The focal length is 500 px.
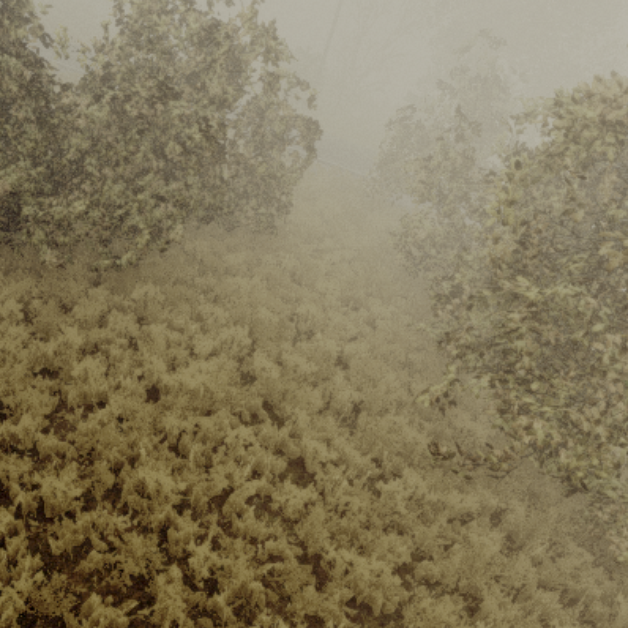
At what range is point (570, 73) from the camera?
3048 cm

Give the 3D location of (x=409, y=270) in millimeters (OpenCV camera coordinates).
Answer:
(2478, -1094, 14283)

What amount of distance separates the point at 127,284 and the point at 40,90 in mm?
3379

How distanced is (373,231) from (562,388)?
11.3 metres

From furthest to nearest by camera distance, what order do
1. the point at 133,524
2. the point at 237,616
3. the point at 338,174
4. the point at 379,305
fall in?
1. the point at 338,174
2. the point at 379,305
3. the point at 133,524
4. the point at 237,616

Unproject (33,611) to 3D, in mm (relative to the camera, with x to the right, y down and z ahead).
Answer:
(-2591, 2750, 4139)

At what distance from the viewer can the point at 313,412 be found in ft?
26.5

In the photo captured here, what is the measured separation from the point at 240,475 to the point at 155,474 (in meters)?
1.34

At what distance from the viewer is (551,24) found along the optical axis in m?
30.4

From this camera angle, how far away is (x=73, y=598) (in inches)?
171

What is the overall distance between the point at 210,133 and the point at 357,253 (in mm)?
6723

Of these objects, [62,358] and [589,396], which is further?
[62,358]

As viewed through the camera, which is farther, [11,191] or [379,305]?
[379,305]

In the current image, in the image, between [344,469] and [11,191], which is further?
[11,191]

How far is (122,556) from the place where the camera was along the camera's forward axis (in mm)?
4740

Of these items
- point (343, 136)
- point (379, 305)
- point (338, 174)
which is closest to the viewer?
point (379, 305)

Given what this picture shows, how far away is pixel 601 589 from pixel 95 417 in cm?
719

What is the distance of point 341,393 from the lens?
882cm

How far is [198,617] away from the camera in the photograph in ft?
16.1

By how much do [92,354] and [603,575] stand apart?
816cm

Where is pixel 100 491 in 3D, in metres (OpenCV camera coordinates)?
(-2.62, 2.17, 5.71)

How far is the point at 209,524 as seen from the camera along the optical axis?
231 inches

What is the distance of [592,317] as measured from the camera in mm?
6980
